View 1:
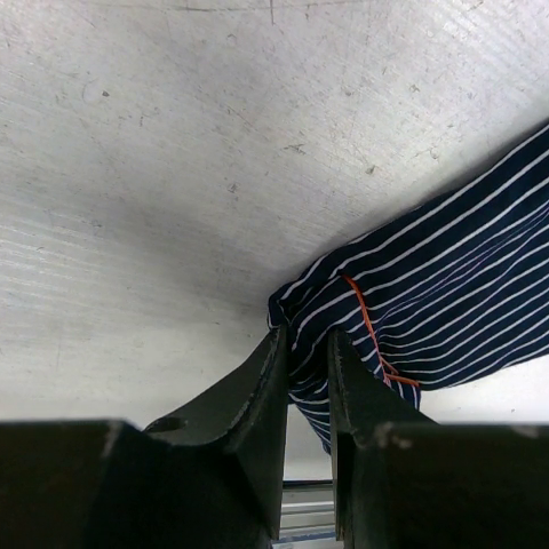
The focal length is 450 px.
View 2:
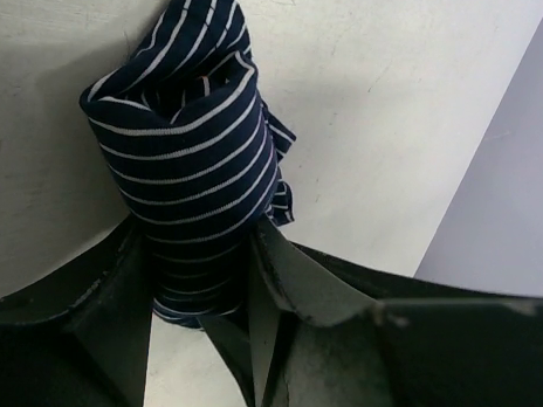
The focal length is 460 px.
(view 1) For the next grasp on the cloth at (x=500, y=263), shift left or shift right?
right
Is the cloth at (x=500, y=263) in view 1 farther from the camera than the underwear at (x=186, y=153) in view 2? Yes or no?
yes
